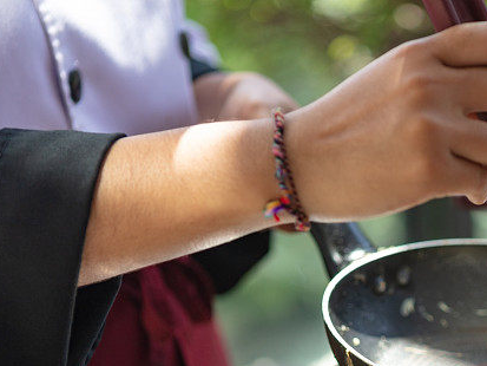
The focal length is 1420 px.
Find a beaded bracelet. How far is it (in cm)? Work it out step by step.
Pixel: (284, 182)
Opposite edges: (275, 109), (296, 230)
Apparent size = √((296 − 275)² + (230 − 109)²) = 123 px
Actual size ≈ 5.8 cm
Distance = focal length × actual size / apparent size = 1420 × 5.8 / 123 = 67.0 cm
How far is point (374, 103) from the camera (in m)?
0.651
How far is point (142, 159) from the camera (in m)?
0.673
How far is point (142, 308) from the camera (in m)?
0.952
